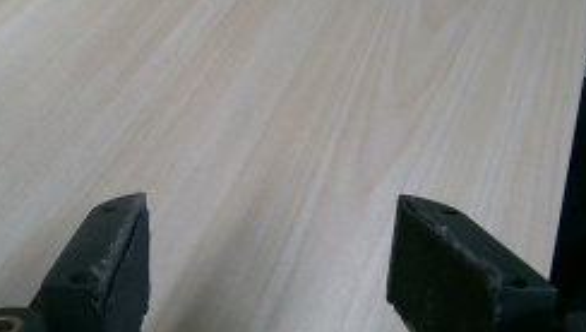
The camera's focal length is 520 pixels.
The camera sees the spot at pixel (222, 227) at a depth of 147 mm.
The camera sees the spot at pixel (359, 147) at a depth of 178 mm.
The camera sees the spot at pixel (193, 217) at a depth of 145 mm.
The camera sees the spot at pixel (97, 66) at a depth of 154 mm.
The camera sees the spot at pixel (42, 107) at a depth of 141 mm.
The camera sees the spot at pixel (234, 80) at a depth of 171 mm.
